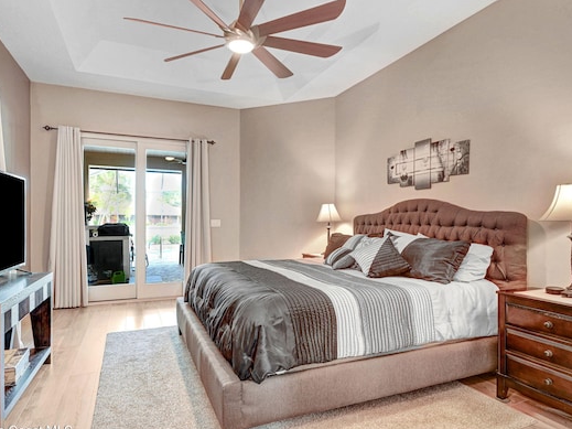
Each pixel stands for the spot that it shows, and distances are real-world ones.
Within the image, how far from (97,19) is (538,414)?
4.95m

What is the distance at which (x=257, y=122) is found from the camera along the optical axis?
17.9 feet

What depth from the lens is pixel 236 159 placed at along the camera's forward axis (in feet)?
18.0

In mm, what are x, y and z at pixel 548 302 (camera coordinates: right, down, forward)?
(1572, 530, 2119)

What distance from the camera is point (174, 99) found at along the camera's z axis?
509 centimetres

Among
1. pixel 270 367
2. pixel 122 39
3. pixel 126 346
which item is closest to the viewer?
pixel 270 367

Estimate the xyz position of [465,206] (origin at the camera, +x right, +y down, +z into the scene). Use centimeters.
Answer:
(171, -7, 334)

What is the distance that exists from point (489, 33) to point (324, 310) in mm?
2895

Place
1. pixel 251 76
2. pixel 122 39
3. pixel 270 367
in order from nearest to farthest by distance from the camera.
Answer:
pixel 270 367 < pixel 122 39 < pixel 251 76

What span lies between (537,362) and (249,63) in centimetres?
414

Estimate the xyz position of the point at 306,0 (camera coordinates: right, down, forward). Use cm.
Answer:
(18, -190, 310)

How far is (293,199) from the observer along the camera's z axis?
5.40 metres

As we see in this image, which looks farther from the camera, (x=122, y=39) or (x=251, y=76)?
(x=251, y=76)

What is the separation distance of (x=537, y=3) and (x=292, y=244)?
3850 mm

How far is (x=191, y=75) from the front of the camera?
14.8 ft

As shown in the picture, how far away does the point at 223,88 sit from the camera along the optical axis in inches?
187

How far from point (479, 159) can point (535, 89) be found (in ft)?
2.18

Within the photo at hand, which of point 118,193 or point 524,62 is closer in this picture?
point 524,62

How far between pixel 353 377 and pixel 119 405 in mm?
1505

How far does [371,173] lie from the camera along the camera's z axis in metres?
4.64

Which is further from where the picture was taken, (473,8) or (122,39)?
(122,39)

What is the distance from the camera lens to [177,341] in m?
3.30

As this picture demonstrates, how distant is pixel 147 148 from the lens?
196 inches
